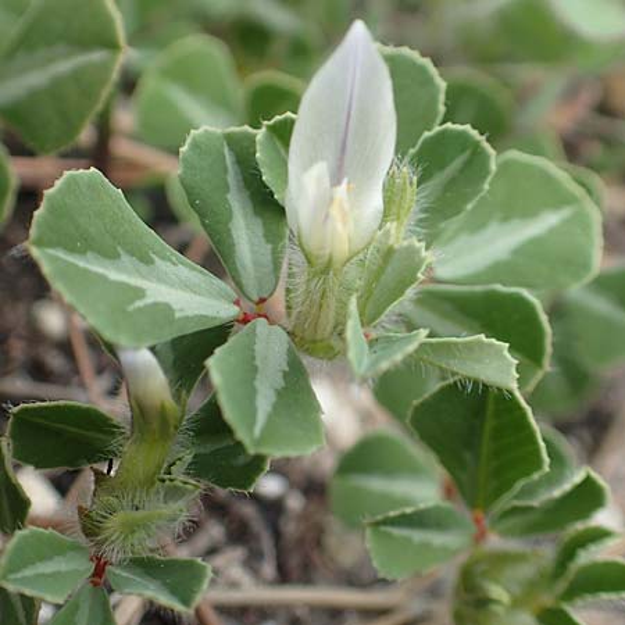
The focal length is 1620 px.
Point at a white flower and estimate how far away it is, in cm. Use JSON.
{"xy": [342, 152], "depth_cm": 9.6}
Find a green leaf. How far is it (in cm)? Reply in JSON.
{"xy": [122, 267], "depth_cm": 9.6}
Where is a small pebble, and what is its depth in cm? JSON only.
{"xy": [39, 492], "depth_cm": 13.0}
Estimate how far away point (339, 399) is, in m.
0.155
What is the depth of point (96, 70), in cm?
11.8
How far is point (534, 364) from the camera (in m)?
0.114
